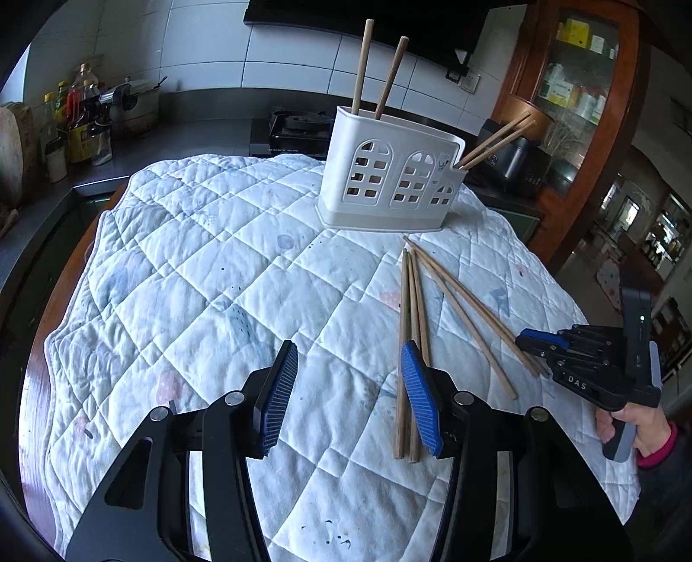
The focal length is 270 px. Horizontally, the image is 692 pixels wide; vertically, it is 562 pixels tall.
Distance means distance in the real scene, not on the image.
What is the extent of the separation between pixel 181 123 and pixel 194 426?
3.263 ft

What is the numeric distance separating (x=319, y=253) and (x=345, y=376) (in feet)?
0.466

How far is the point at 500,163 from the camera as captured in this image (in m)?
0.834

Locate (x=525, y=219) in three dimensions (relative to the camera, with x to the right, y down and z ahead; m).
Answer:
(0.696, -0.237, 0.871)

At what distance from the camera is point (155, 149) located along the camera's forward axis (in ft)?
1.583

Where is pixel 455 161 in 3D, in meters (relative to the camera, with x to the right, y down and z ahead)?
(0.139, -0.155, 0.307)

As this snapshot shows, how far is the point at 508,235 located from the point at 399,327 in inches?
15.20

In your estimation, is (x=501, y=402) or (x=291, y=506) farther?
(x=501, y=402)

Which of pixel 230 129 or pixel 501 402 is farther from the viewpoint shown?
pixel 230 129

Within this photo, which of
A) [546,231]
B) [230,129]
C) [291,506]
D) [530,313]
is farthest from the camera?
[546,231]

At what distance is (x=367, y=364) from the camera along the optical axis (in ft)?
0.667

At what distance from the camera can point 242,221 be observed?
29.9 centimetres

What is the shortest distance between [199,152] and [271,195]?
0.323 metres

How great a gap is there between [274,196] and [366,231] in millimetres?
139

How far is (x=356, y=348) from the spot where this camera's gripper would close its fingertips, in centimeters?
8.4

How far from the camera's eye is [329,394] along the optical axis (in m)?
0.177

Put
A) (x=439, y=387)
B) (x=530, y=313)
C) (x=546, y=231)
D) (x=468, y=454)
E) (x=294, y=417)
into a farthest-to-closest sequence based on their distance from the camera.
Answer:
(x=546, y=231), (x=530, y=313), (x=294, y=417), (x=439, y=387), (x=468, y=454)

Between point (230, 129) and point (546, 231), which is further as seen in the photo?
point (546, 231)

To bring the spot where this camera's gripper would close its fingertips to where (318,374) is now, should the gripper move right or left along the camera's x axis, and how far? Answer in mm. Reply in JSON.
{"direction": "left", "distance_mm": 23}

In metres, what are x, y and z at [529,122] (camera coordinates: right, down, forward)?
(0.224, -0.195, 0.232)

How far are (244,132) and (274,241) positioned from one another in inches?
22.01

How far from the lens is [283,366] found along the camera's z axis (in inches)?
3.80

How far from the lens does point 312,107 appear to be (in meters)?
0.847

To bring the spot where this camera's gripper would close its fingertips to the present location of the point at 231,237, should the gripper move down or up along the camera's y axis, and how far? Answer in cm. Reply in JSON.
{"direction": "up", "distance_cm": 8.2}

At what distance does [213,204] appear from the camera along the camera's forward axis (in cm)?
31.5

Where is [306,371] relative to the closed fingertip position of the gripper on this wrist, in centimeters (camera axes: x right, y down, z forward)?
(-3.1, 3.2, 5.6)

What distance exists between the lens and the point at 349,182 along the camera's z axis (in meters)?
0.292
